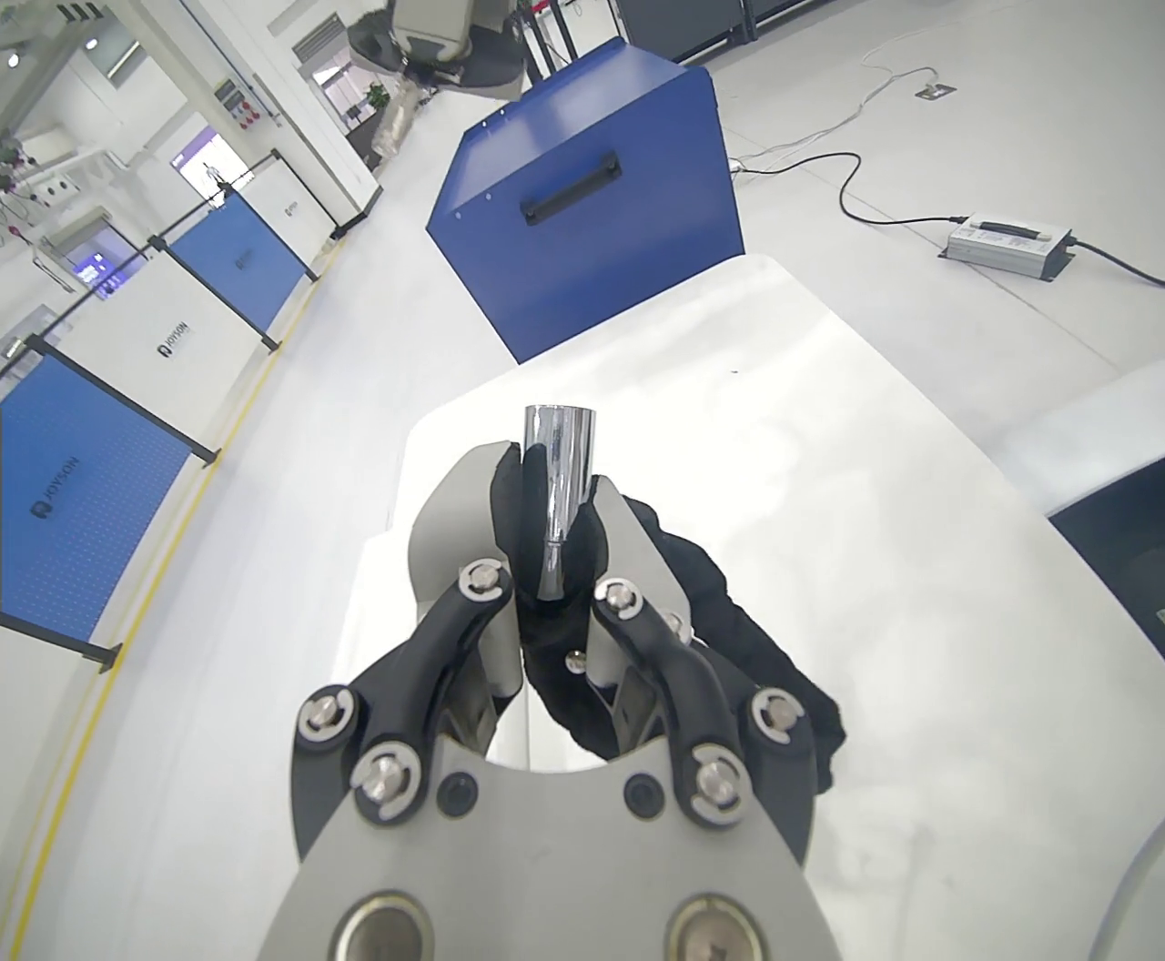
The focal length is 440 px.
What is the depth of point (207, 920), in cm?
105.0
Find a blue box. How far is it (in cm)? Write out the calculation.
Location: (580, 201)
Opposite edges: (447, 260), (719, 125)
Apparent size = √((719 - 447)² + (260 - 125)²) = 304 px
Physical size ≈ 40.3 cm
Distance = focal length · physical size / apparent size = 440 · 40.3 / 304 = 58.3 cm
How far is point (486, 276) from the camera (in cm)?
65.8
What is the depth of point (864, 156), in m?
1.598
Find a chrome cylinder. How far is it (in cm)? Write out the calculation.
Location: (564, 431)
Opposite edges: (547, 600), (561, 406)
Apparent size = √((561 - 547)² + (600 - 406)²) = 195 px
Physical size ≈ 5.2 cm
Distance = focal length · physical size / apparent size = 440 · 5.2 / 195 = 11.7 cm
